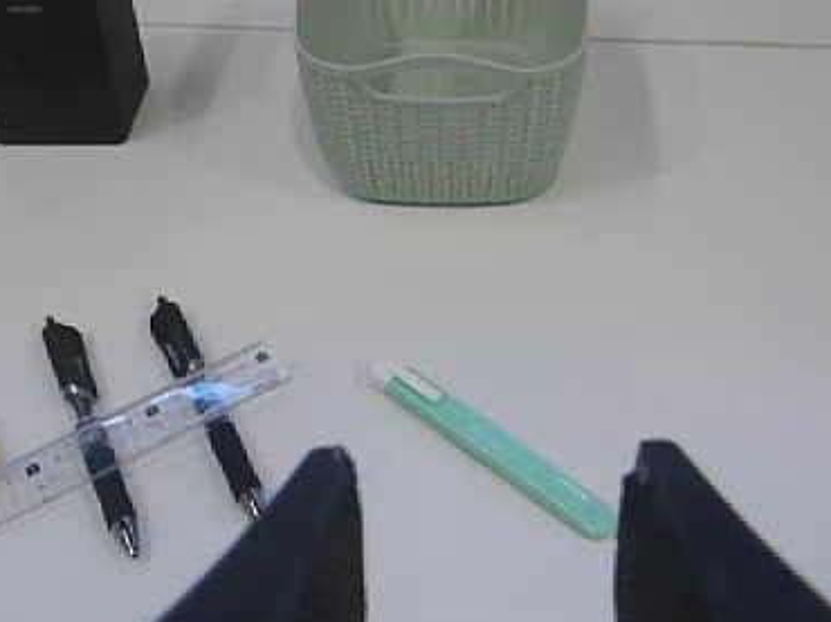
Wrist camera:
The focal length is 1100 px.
The side of the gripper that the mint-green pen is on is the left.
In the gripper's forward direction, the gap from the tips to the mint-green pen measures 310 mm.
